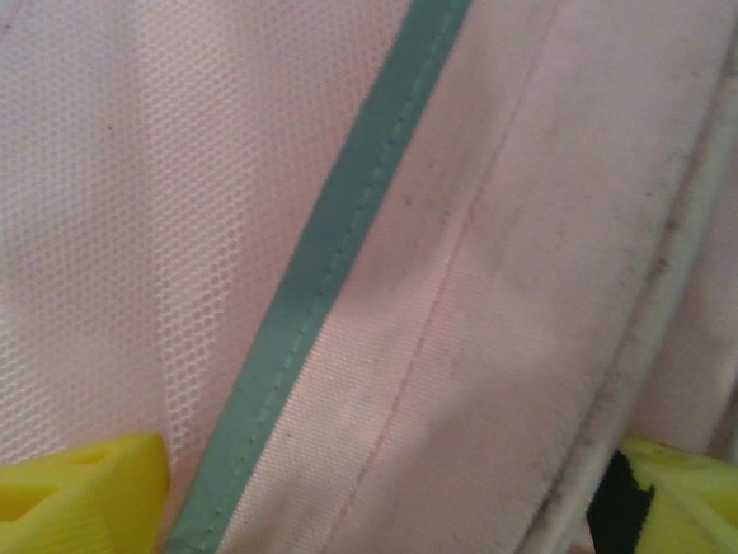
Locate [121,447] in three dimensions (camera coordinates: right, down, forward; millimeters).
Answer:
(-42, 29, 83)

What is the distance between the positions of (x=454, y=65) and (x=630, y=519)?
80 millimetres

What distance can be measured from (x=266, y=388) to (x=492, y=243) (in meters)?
0.048

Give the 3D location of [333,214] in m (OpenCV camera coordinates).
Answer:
(-0.007, -0.011, 0.091)

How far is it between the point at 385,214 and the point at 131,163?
0.050 metres

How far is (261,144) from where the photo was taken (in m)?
0.093

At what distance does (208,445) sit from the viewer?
0.290 feet

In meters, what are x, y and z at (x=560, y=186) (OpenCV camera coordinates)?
(0.034, -0.016, 0.089)

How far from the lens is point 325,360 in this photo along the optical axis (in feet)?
0.292

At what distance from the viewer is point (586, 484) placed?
8.3 centimetres

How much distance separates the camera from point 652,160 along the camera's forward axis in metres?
0.087

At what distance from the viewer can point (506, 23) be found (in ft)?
0.301

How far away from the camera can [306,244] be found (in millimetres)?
91

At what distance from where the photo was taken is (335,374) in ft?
0.291

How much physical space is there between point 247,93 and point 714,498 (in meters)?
0.100

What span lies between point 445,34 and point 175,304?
2.76 inches

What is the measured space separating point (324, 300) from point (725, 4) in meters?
0.088

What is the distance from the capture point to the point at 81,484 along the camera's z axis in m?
0.072
